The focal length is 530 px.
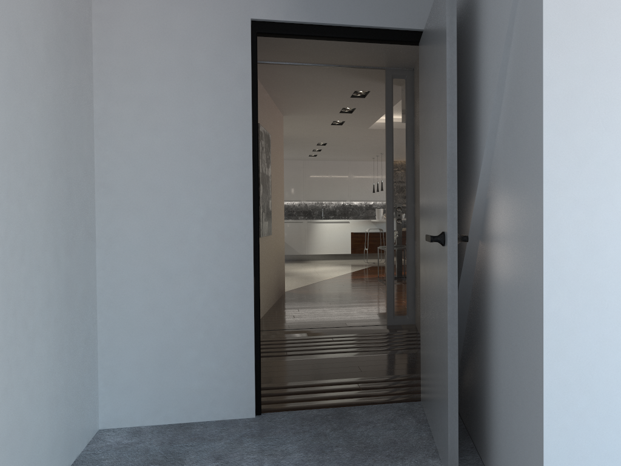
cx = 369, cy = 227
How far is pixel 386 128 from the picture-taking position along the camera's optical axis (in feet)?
17.0

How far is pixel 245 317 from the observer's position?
2.80 m

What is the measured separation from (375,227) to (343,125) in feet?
17.6

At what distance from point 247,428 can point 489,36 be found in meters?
2.13

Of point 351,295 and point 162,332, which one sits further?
point 351,295

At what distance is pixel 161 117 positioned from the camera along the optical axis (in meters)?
2.70

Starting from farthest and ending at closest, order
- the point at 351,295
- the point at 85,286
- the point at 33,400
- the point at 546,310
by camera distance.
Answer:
the point at 351,295 > the point at 85,286 > the point at 33,400 > the point at 546,310

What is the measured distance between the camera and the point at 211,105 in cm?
275

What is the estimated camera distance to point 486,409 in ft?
7.30

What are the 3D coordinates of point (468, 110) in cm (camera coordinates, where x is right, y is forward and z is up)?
(43, 228, 50)

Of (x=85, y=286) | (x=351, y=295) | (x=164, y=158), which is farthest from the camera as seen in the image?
(x=351, y=295)

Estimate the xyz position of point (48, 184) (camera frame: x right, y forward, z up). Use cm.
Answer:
(-125, 208, 17)

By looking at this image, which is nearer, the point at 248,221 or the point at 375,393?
the point at 248,221

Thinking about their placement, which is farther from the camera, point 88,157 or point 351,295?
point 351,295

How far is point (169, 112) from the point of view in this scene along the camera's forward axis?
2711mm

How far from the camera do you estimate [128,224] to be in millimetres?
2681

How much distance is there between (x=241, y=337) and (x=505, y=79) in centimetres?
184

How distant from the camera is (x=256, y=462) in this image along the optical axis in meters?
2.30

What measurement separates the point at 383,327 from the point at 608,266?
372cm

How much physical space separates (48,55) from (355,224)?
11296mm

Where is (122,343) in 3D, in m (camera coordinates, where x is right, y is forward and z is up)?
(-1.24, 2.69, -0.58)

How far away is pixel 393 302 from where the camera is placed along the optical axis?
5221mm

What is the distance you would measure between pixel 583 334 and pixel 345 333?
351 cm
